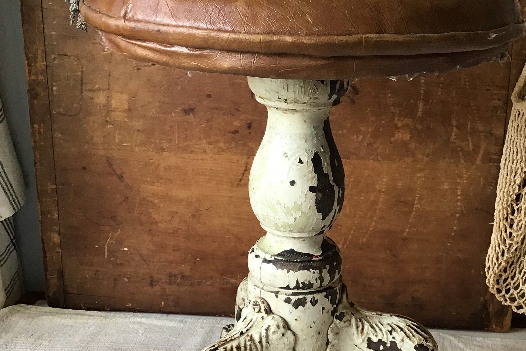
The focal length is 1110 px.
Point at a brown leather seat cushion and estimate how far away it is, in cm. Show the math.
Location: (303, 14)
Edge pixels: (81, 7), (521, 21)
Size in pixels = √((521 − 81)² + (21 − 7)²) = 440 px
Physical size ≈ 33.3 cm
Depth = focal length × physical size / size in pixels = 1110 × 33.3 / 440 = 84.0 cm
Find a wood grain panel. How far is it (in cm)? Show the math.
Location: (204, 157)
Edge pixels: (40, 168), (493, 178)
Size in pixels = √((493 − 40)² + (178 − 168)²) = 453 px
Physical size ≈ 53.1 cm
Depth = focal length × physical size / size in pixels = 1110 × 53.1 / 453 = 130.1 cm
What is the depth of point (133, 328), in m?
1.313
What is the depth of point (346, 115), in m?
1.268
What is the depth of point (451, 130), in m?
1.264
